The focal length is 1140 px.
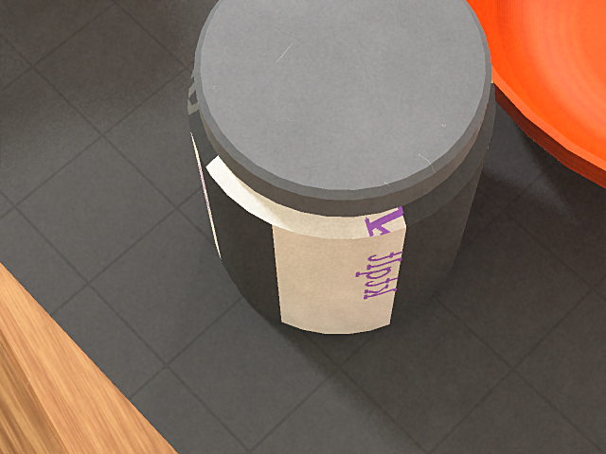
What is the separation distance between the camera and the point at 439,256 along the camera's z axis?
0.362m

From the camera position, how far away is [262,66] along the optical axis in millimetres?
314

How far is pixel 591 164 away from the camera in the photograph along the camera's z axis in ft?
1.188

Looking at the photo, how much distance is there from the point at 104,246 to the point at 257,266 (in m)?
0.081

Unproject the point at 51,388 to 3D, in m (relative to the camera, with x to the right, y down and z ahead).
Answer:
(-0.087, 0.056, 0.394)

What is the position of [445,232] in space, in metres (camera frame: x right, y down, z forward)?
(0.043, 0.002, 0.343)

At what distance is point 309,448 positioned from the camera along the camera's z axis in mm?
383

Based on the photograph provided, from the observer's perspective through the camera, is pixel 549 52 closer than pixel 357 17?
No

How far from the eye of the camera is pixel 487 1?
0.428 meters

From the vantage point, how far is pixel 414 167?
301mm

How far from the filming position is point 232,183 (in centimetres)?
31.9

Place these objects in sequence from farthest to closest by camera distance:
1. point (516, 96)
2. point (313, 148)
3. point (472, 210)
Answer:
point (472, 210) → point (516, 96) → point (313, 148)

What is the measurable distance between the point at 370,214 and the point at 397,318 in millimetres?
90

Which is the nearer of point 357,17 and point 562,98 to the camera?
point 357,17

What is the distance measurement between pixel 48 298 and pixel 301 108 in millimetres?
144

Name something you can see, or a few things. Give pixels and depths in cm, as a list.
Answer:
- jar [340, 150]: 30.3 cm

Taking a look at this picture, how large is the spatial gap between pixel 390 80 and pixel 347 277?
6.4cm

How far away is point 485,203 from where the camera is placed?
0.418m
